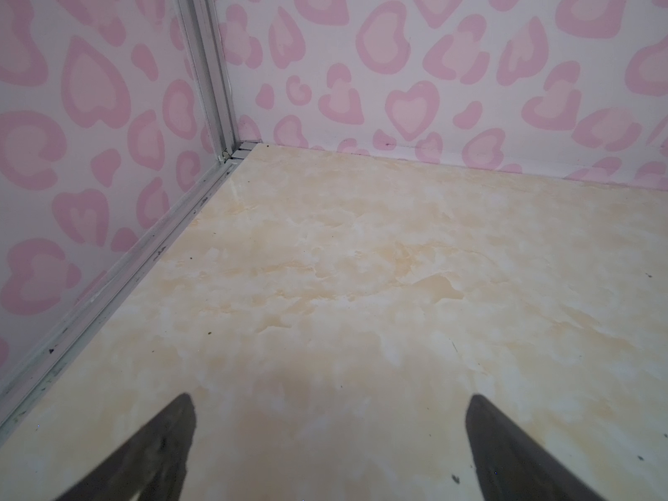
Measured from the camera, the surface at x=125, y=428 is 17.0 centimeters away.
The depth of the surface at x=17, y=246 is 22.7 centimeters.
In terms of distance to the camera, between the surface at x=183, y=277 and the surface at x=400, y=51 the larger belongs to the surface at x=400, y=51.
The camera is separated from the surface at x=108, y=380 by 18.9 centimeters.
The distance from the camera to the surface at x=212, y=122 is 43.9 centimeters.
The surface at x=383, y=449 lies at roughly 16.9 centimeters from the camera.
